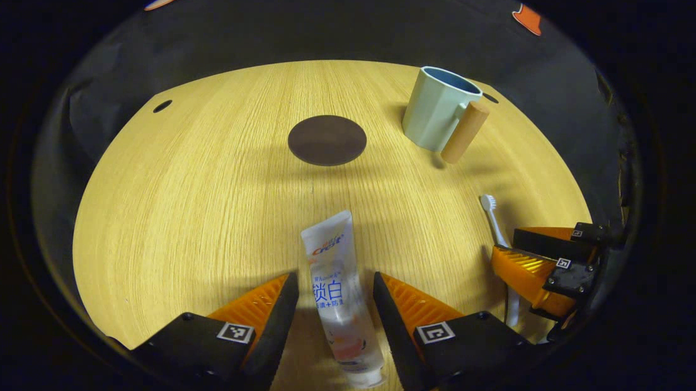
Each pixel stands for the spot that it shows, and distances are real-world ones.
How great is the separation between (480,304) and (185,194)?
328 millimetres

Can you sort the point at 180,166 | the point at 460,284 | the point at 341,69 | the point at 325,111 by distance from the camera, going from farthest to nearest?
the point at 341,69 → the point at 325,111 → the point at 180,166 → the point at 460,284

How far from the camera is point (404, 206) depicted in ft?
0.581

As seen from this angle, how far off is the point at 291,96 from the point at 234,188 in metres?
0.189

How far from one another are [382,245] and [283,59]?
0.426 meters

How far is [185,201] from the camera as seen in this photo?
15.8 cm

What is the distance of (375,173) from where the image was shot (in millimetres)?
194

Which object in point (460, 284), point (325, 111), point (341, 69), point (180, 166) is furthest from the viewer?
point (341, 69)

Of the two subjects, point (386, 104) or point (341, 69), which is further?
point (341, 69)

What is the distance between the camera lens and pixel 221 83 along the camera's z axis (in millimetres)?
281

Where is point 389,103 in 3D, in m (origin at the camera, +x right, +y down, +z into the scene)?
(0.064, -0.155, 0.265)

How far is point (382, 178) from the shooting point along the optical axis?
19.2cm

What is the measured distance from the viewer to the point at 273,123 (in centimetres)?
22.3

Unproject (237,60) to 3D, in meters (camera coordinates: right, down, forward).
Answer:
(-0.223, -0.318, 0.270)

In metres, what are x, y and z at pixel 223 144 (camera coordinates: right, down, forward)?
(-0.149, -0.070, 0.200)

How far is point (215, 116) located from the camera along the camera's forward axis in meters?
0.227

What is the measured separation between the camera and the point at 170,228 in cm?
14.0

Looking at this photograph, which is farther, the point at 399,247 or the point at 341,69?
the point at 341,69

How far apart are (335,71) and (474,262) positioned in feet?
1.314

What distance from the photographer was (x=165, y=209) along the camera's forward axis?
0.149 meters

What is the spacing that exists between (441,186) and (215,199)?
22.9 cm

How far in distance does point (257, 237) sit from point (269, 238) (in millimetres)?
11

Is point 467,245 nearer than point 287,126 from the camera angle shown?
Yes
